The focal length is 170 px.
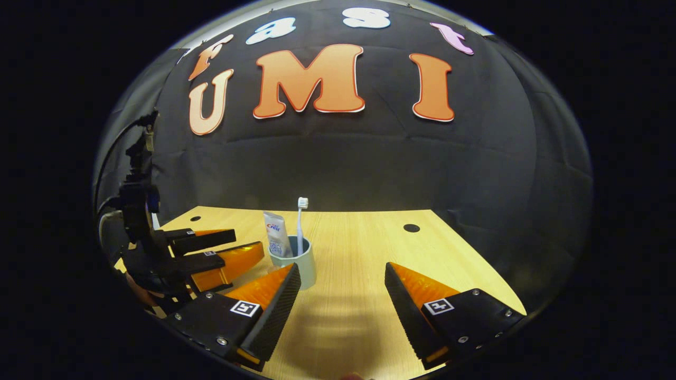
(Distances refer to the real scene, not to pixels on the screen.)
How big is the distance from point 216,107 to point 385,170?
742 mm

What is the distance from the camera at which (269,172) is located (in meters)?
0.571

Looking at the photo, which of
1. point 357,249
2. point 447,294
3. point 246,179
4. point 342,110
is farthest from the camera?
point 246,179

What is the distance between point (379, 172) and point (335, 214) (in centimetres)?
22.5

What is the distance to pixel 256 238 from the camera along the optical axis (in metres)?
0.434

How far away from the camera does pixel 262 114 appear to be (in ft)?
1.589

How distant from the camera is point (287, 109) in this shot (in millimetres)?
474

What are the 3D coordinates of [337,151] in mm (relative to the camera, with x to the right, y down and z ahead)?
(-7, -157, 522)

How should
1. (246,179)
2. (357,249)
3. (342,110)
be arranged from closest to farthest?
1. (357,249)
2. (342,110)
3. (246,179)

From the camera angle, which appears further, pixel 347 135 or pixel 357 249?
pixel 347 135

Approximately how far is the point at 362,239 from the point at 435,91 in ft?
1.956

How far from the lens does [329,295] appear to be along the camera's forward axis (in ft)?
0.833

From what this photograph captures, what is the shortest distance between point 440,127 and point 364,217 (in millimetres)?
438

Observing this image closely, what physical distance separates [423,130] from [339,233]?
17.87 inches

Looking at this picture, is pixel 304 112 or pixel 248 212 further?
pixel 248 212

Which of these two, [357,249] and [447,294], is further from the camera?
[357,249]

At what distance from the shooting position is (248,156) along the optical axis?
1.807 ft

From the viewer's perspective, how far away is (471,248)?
33.4 cm

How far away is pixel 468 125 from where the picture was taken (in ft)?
1.406

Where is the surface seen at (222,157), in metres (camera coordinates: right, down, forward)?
(-0.480, -0.173, 0.559)

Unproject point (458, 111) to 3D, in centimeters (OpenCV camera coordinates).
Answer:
(42.0, -33.4, 41.4)

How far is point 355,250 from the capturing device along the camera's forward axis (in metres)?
0.384

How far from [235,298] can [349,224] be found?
17.92 inches
